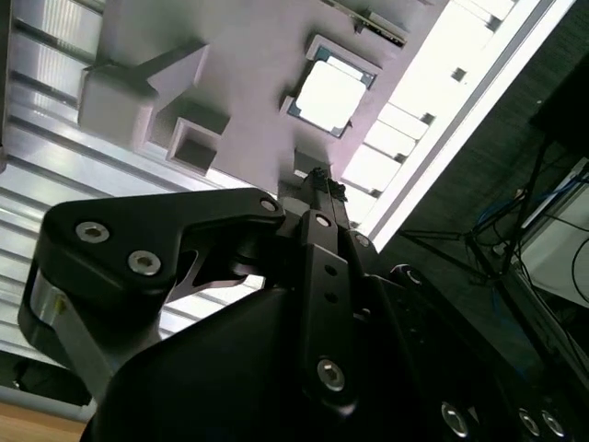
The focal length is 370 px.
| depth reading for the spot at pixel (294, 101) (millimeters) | 280 |
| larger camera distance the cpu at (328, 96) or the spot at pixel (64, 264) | cpu at (328, 96) |
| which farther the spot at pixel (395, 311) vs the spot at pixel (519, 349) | spot at pixel (519, 349) |
